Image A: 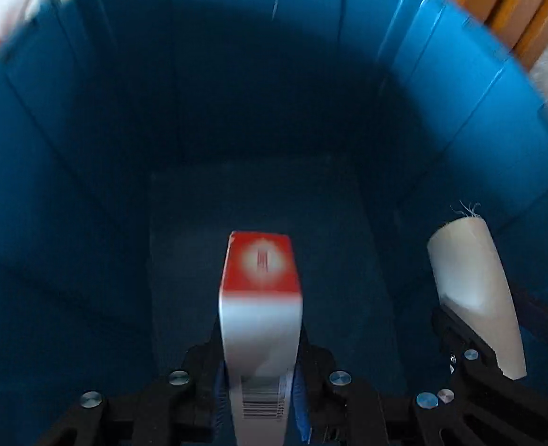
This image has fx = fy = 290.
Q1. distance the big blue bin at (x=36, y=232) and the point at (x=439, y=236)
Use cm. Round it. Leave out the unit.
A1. 27

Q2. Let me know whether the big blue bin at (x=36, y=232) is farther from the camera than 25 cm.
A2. no

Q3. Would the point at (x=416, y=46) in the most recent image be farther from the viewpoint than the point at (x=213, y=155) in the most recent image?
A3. no

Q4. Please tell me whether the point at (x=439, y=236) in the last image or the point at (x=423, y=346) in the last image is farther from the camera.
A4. point at (x=423, y=346) in the last image

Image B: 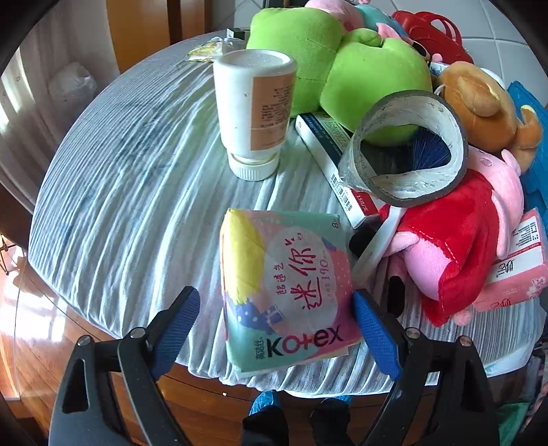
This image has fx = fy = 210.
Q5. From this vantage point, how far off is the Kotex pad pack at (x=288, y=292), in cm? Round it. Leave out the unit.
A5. 10

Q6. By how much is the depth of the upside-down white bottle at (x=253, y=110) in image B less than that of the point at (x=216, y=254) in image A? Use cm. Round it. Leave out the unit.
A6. 24

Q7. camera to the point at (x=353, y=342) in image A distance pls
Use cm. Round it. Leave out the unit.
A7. 32

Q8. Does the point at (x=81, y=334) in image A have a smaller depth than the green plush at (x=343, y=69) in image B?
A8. no

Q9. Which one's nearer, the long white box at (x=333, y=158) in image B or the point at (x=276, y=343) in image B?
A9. point at (x=276, y=343) in image B

